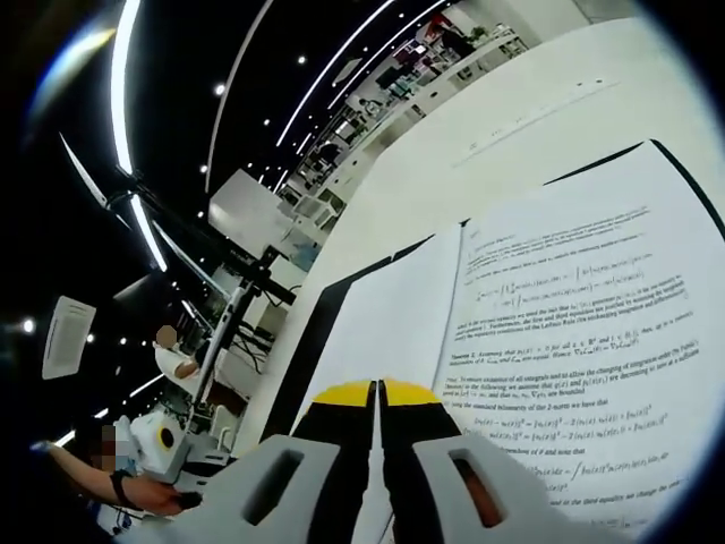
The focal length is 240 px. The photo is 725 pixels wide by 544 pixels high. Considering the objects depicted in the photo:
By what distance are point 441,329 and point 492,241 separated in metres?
0.077

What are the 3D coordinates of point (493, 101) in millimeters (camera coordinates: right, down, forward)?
(251, -362, 346)

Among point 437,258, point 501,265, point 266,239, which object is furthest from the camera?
point 266,239

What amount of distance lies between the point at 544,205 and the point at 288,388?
384mm

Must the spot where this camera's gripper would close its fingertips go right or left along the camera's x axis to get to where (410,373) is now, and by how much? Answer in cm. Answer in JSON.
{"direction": "right", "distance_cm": 2.4}

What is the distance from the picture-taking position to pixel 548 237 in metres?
0.122

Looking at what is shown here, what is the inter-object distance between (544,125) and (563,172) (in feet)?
0.370

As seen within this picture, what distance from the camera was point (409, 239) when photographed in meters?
0.293

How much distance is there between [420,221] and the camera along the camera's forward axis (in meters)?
0.298

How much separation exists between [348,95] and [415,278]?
624.7cm

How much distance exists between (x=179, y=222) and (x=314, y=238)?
10.643ft

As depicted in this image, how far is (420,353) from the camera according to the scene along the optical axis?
165 mm

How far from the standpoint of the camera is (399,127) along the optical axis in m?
2.752

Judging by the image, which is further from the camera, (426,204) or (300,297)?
(300,297)

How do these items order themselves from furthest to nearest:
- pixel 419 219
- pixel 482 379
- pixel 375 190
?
pixel 375 190 > pixel 419 219 > pixel 482 379

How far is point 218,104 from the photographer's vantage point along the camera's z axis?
2.064 meters

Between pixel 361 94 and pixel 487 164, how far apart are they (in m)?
5.920

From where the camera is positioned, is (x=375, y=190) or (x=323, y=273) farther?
(x=375, y=190)

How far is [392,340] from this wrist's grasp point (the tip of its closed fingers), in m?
0.078

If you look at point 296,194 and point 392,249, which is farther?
point 296,194

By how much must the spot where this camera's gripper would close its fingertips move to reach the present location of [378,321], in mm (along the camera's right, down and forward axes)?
(4, -18, 112)

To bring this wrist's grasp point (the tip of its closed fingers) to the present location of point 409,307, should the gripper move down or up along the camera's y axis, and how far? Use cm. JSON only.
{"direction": "up", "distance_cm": 3.5}

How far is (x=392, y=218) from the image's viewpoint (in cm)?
38.5

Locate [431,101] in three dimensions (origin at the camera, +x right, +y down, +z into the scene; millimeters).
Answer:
(529, -1557, 1658)

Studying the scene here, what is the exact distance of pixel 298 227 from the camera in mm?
3487

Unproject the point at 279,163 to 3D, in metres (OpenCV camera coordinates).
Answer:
(-2.226, -2.752, 5.047)

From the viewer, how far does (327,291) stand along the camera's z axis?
42.3 cm
